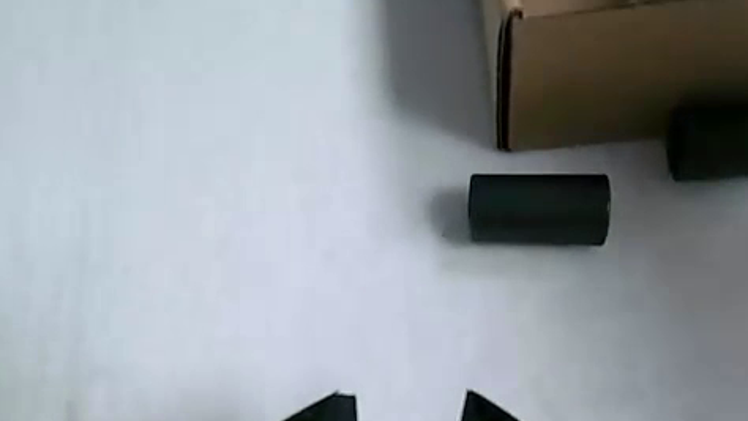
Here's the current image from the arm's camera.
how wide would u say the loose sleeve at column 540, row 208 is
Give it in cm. 1.8 cm
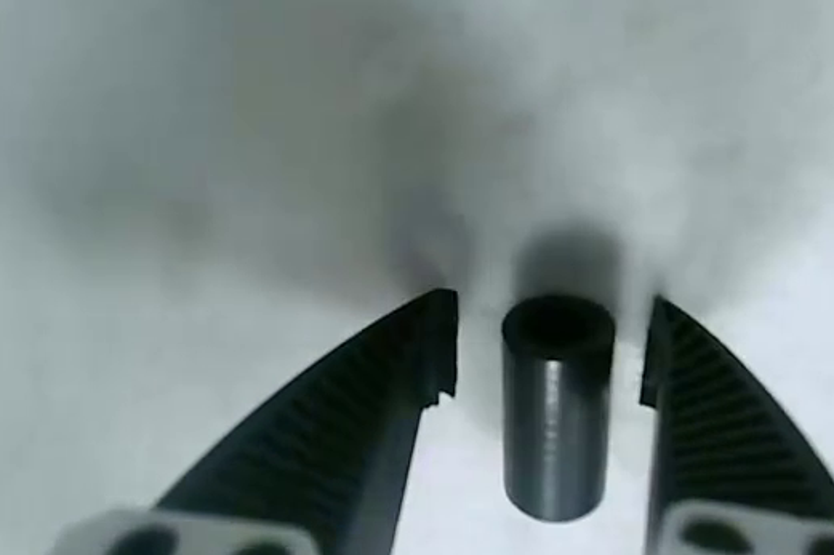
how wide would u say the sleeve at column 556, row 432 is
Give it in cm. 1.9 cm
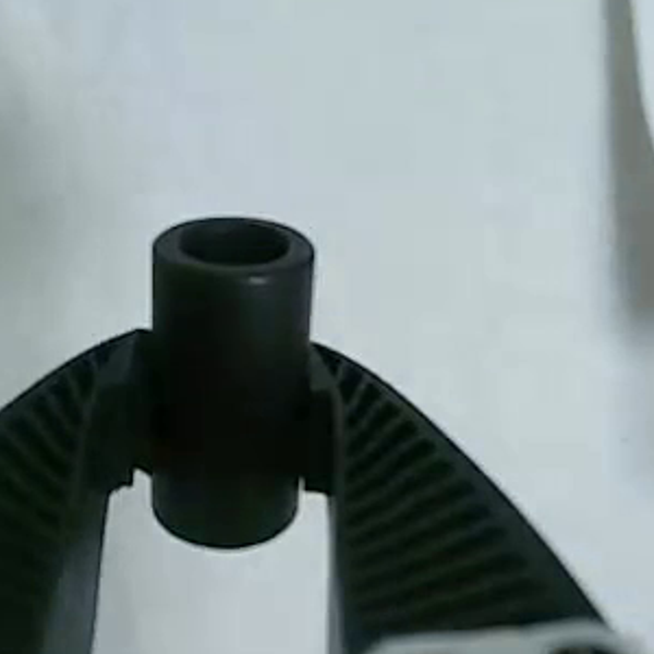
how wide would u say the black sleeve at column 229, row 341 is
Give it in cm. 2.2 cm
